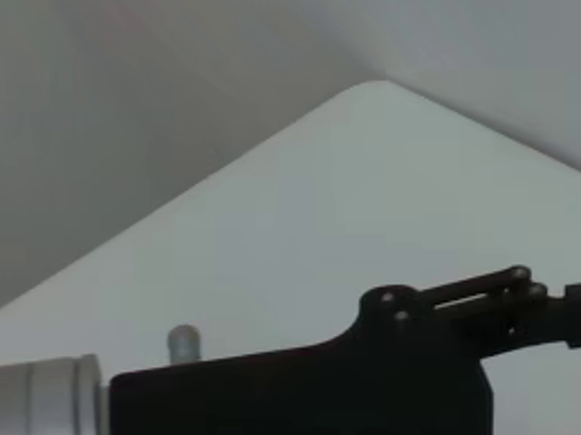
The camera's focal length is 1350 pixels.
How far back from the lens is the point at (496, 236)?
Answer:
67.3 centimetres or so.
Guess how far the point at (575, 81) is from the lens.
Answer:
Roughly 62.3 centimetres from the viewpoint.
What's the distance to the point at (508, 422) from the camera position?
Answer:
56.6 centimetres, roughly.
